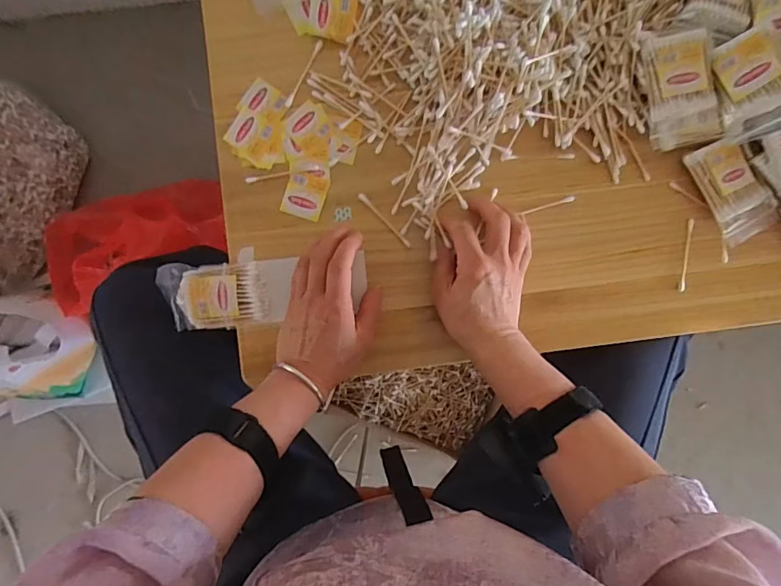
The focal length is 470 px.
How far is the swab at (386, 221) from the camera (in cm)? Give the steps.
Edge pixels: (358, 193), (410, 246)
Physical size ≈ 7.4 cm
Size in the image = √((410 - 358)² + (246 - 193)²) = 74 px
Depth = focal length × physical size / size in the image = 470 × 7.4 / 74 = 47.0 cm
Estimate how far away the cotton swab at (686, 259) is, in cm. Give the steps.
Edge pixels: (692, 218), (680, 292)
Physical size ≈ 7.5 cm
Size in the image = √((692 - 680)² + (292 - 218)²) = 75 px
Depth = focal length × physical size / size in the image = 470 × 7.5 / 75 = 47.0 cm
